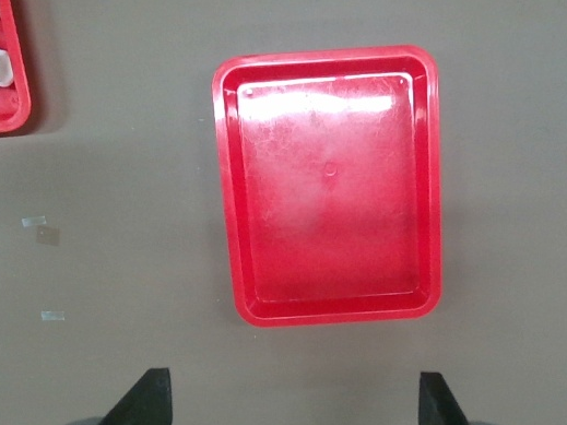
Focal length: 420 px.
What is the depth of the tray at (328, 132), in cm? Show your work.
Actual size ≈ 32.9 cm
Edges: (323, 52), (340, 321)
Size in the image = √((340 − 323)² + (321 − 52)²) = 270 px
Distance = focal length × actual size ÷ size in the image = 420 × 32.9 ÷ 270 = 51.2 cm
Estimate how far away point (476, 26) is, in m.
0.506
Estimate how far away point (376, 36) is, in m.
0.508
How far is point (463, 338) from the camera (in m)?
0.579
